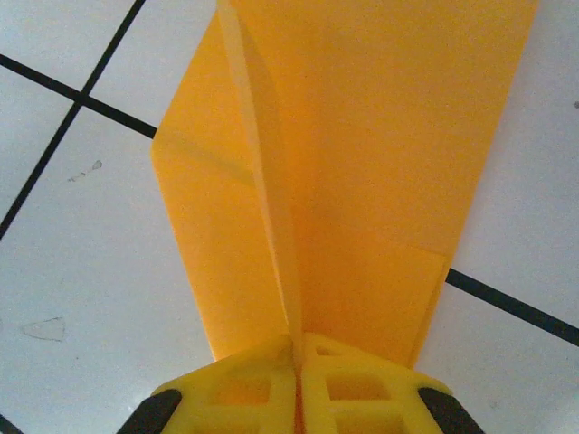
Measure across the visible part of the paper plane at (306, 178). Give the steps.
Physical size ≈ 9.4 cm
Edges: (157, 175), (477, 183)
Size in pixels = √((477 - 157)² + (183 - 175)²) = 320 px
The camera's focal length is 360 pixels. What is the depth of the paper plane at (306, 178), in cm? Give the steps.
Depth = focal length · physical size / size in pixels = 360 · 9.4 / 320 = 10.6 cm
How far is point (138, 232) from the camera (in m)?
0.11
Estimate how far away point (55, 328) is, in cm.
11.0
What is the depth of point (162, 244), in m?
0.11
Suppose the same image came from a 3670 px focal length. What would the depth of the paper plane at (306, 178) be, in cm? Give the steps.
Depth = focal length · physical size / size in pixels = 3670 · 9.4 / 320 = 107.8 cm
